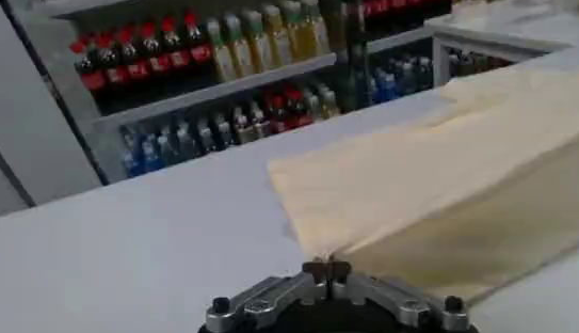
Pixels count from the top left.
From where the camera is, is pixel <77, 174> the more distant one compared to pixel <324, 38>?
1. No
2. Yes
2.
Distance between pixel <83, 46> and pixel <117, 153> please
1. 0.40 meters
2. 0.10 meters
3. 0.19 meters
1.
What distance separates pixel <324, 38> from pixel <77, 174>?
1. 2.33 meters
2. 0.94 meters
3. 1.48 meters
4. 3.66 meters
3.
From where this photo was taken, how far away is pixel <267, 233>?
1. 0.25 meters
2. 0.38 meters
2.
